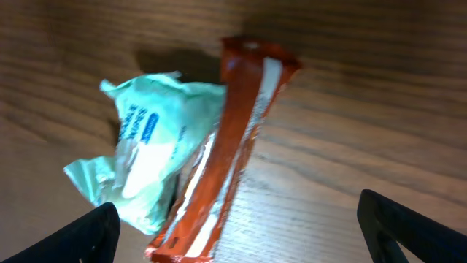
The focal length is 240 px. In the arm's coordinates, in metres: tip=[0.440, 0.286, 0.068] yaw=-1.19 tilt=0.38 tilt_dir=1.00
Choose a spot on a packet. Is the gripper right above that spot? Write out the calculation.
Packet: at (169, 109)
Spot straight below the gripper: (255, 166)
Offset right in the picture: about -0.044 m
Offset up in the picture: about 0.041 m
Picture right, in the arm's axes = (cos(yaw), sin(yaw)) = (cos(-1.19), sin(-1.19)) = (0.372, -0.928)
Picture up, in the arm's axes = (-sin(yaw), cos(yaw)) = (0.928, 0.372)
Move = offset right * picture right + offset up * picture up = -0.044 * (0.372, -0.928) + 0.041 * (0.928, 0.372) = (0.022, 0.056) m
Goal = tip + move = (0.440, 0.286) + (0.022, 0.056) = (0.462, 0.342) m
Distance to move = sqrt(0.022^2 + 0.056^2) = 0.060 m
Lined up (within 0.02 m)? 0.060 >= 0.02, so no
